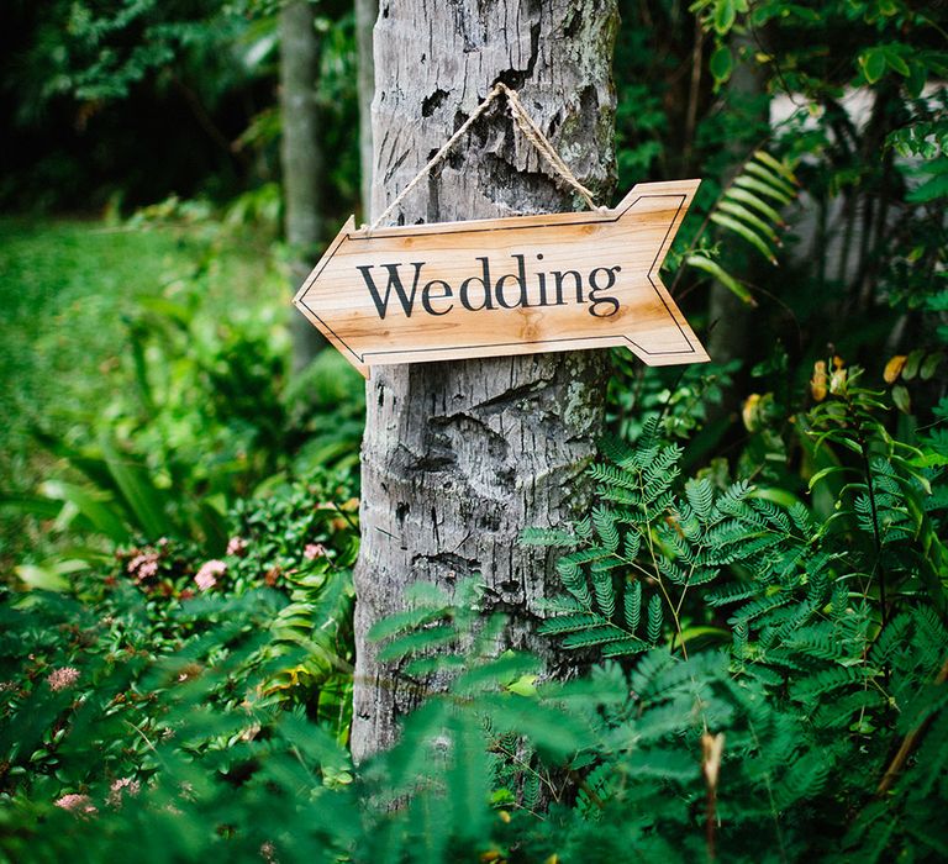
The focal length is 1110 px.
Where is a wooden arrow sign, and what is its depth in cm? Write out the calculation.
Location: (505, 284)
Endpoints: (298, 303), (657, 273)
Size in pixels = √((657 - 298)² + (303 - 273)²) = 360 px
Physical size ≈ 32.2 cm
Distance from the camera = focal length × physical size / size in pixels = 1110 × 32.2 / 360 = 99.3 cm
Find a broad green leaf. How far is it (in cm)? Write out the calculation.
Location: (138, 493)
Endpoints: (103, 437), (166, 536)
Size in pixels = √((166 - 103)² + (536 - 437)²) = 117 px
Physical size ≈ 18.5 cm
Distance from the camera = focal length × physical size / size in pixels = 1110 × 18.5 / 117 = 175.5 cm
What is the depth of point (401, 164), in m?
1.01
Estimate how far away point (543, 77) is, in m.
0.98
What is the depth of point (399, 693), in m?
1.10
